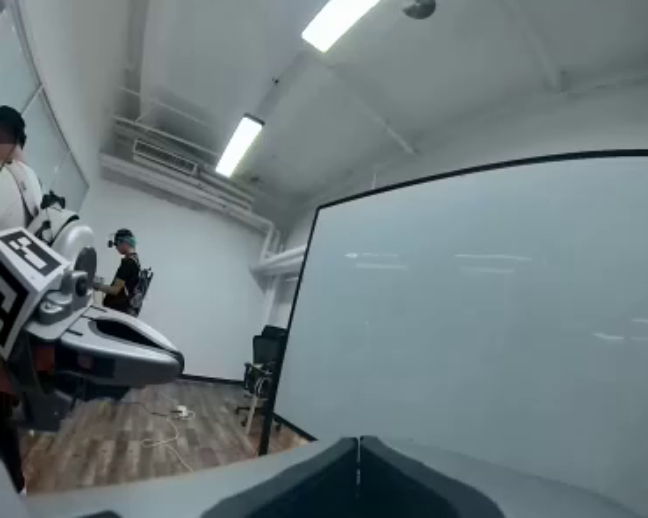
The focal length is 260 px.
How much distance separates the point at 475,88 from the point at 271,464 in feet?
9.502

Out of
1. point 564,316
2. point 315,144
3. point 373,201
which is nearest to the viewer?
point 564,316

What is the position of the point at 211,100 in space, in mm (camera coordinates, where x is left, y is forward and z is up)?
(1520, 3353, 2136)

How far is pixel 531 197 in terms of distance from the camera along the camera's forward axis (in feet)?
1.786

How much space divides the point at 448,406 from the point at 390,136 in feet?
10.037

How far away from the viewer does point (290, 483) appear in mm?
60

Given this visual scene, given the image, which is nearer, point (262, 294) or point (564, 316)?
point (564, 316)

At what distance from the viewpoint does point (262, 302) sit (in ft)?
16.787

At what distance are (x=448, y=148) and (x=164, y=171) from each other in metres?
4.331

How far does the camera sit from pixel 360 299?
2.716 ft

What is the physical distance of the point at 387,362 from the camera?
66.4 cm

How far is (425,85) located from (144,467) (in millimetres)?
3862

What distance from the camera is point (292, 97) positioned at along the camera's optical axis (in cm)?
292.6

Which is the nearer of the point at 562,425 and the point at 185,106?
the point at 562,425

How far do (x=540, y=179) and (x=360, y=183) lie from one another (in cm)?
302.9

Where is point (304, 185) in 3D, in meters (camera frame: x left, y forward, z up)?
(0.319, 4.333, 1.187)

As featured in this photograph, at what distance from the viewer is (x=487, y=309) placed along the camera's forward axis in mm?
527

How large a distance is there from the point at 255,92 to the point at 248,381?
3378 mm

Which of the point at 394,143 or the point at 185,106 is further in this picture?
the point at 185,106

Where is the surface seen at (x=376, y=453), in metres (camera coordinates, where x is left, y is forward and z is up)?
(-0.017, 0.078, -0.070)

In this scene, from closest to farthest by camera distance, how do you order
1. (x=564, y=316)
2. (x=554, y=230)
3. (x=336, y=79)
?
(x=564, y=316), (x=554, y=230), (x=336, y=79)

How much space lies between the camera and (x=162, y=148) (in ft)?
13.663

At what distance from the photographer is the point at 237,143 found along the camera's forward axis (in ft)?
10.595
